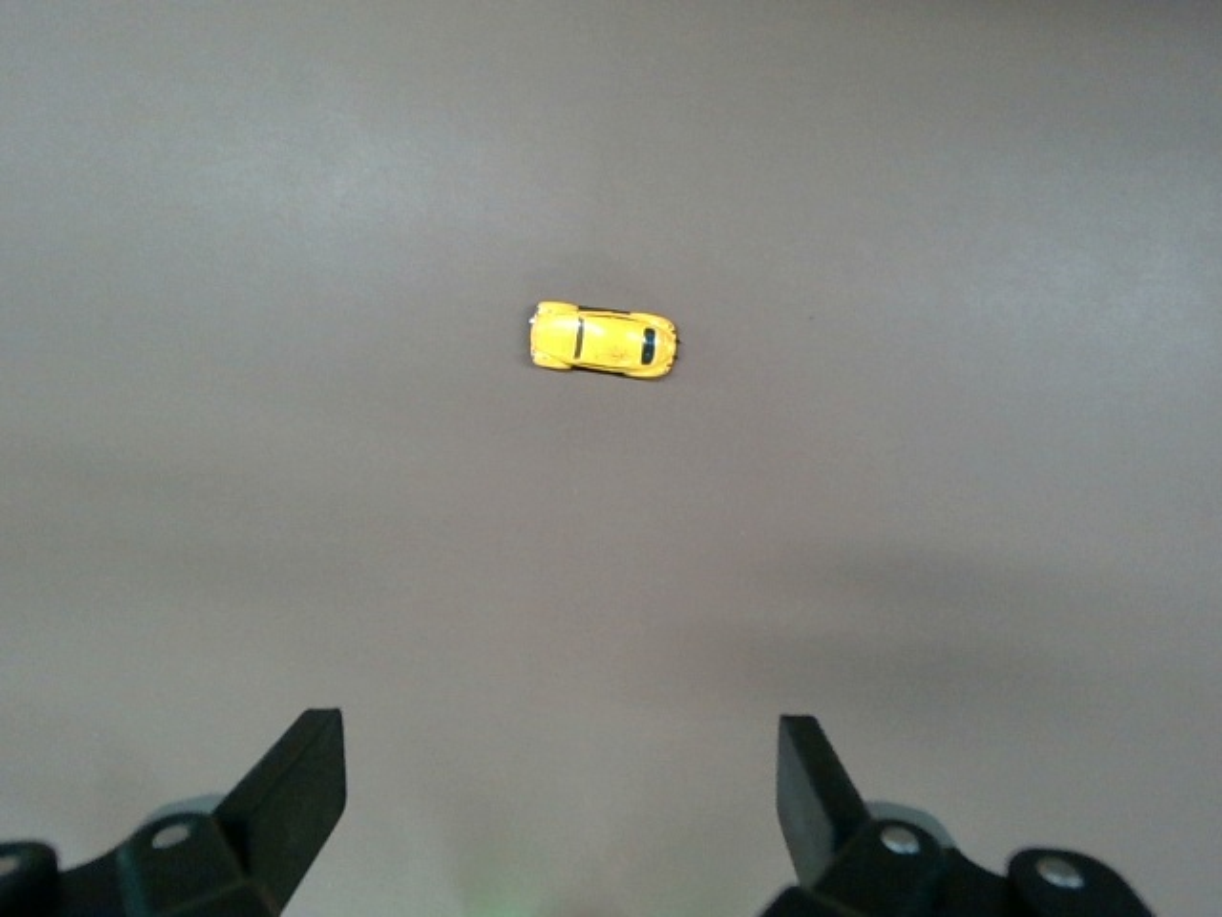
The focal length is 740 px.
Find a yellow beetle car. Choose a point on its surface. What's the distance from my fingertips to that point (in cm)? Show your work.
Where the fingertips would meet: at (567, 730), depth ≈ 16.4 cm
Yellow beetle car: at (634, 344), depth ≈ 52.2 cm
Forward = object depth - fingertip depth = 52.2 - 16.4 = 35.8 cm
Right of the fingertips ≈ 2.4 cm
Down from the fingertips ≈ -14.2 cm
Straight-line distance = √(forward² + right² + down²) = √(35.8² + 2.4² + (-14.2)²) = 38.6 cm
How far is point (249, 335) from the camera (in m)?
0.570
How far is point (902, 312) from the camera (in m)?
0.544
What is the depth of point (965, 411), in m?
0.553
